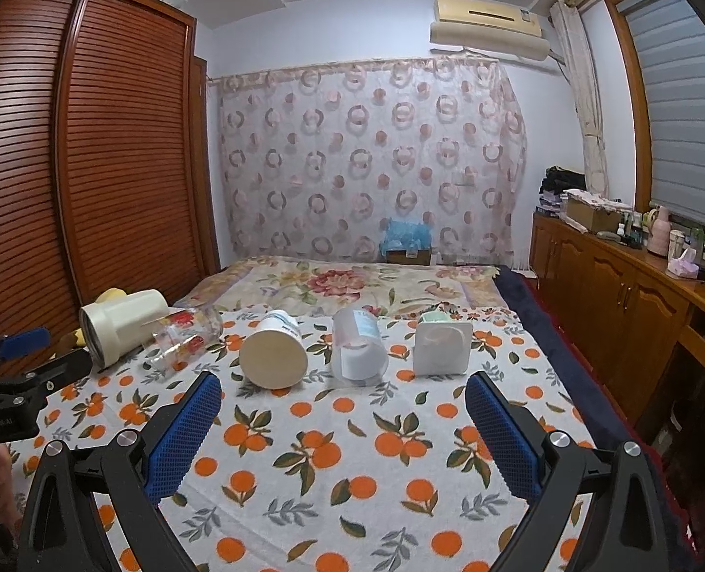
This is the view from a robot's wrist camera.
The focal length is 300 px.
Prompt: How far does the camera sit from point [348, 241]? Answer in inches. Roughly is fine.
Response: ~89 inches.

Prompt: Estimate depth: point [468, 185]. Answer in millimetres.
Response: ~1952 millimetres.

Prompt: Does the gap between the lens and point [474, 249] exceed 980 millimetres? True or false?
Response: True.

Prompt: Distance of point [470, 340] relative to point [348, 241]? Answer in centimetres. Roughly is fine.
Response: ~200 centimetres.

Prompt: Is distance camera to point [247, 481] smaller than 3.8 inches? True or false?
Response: False.

